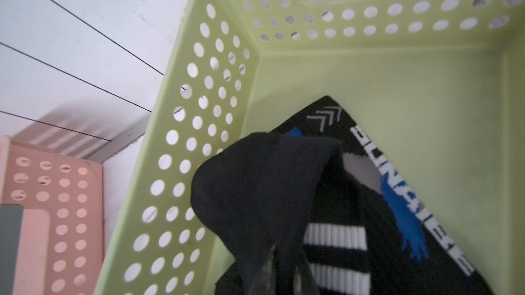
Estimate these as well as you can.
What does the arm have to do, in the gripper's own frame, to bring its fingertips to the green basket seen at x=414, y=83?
3.8 inches right, 2.1 inches up and 3.7 inches forward.
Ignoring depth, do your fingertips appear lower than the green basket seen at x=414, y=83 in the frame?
Yes.
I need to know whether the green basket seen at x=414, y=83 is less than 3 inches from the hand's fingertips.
No.
